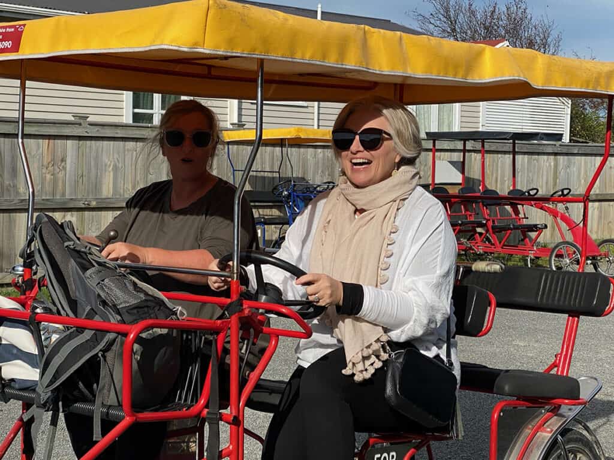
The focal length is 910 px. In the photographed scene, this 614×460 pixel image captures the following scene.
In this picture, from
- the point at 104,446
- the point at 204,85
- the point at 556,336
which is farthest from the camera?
the point at 556,336

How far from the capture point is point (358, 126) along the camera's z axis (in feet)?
11.6

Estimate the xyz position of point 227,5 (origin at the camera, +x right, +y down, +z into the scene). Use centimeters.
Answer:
(-23, -67, 269)

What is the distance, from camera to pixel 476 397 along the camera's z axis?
639 centimetres

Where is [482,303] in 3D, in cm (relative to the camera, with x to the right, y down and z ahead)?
(78, 33, 405)

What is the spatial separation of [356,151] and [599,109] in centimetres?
3511

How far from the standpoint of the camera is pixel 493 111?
25.4m

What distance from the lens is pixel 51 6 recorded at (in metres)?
17.0

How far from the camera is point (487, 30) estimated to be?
134 feet

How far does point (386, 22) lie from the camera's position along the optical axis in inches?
1072

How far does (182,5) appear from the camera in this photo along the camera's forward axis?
270 cm

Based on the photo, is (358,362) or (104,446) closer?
(104,446)

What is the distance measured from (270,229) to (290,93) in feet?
33.3

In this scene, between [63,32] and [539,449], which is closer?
[63,32]

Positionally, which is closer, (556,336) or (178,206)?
(178,206)

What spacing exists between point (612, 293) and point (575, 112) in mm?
32267

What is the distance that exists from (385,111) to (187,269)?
0.97 m

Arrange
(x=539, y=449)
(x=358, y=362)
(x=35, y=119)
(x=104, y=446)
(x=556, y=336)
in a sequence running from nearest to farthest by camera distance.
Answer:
1. (x=104, y=446)
2. (x=358, y=362)
3. (x=539, y=449)
4. (x=556, y=336)
5. (x=35, y=119)

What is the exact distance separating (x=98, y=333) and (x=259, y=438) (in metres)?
1.44

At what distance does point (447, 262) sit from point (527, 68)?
0.92 m

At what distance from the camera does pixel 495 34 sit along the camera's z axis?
41219mm

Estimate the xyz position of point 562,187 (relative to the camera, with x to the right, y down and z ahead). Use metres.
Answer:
(5.13, -0.85, 18.28)

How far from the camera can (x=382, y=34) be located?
318 cm
